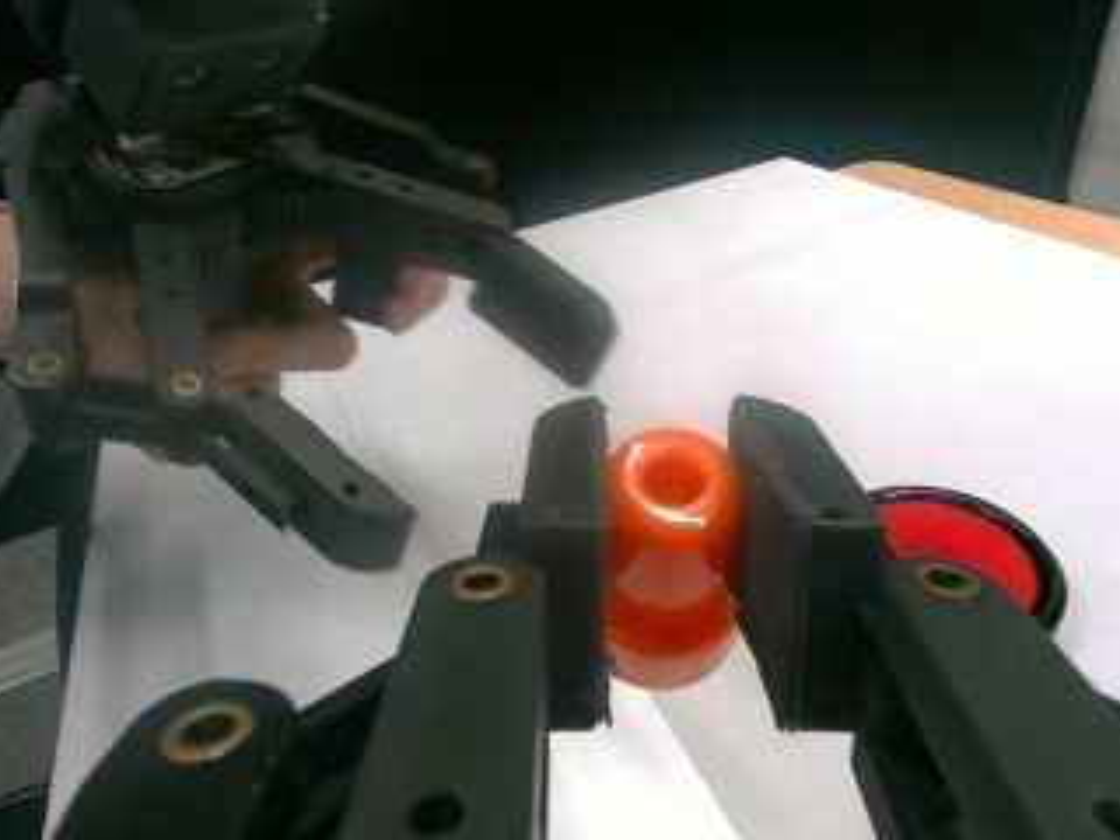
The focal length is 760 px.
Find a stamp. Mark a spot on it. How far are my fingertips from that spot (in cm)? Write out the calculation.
Where the fingertips would meet: at (660, 477), depth ≈ 11.2 cm
Stamp: at (670, 533), depth ≈ 9.1 cm
Ahead = object depth − fingertip depth = 9.1 − 11.2 = -2.1 cm
Right of the fingertips ≈ 0.0 cm
Down from the fingertips ≈ 0.5 cm
Straight-line distance = √(ahead² + right² + down²) = √((-2.1)² + 0.0² + 0.5²) = 2.2 cm
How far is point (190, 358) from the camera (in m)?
0.139
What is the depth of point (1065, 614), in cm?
21.3
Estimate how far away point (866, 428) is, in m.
0.298
